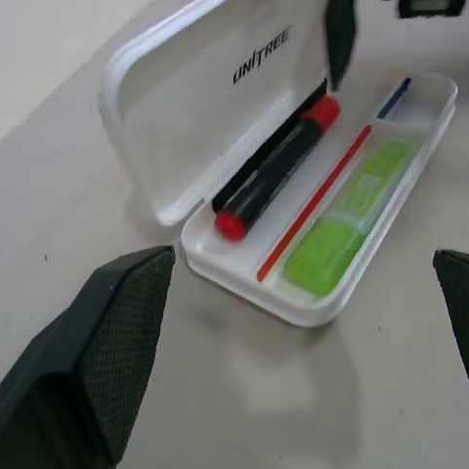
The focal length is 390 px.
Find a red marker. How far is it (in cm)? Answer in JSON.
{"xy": [248, 204], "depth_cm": 20.0}
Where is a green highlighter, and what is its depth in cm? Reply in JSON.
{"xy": [322, 256], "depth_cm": 18.1}
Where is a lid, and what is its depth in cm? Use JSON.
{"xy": [198, 90], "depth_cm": 16.3}
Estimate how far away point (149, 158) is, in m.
0.153
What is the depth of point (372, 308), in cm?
16.8
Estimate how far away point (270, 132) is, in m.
0.235
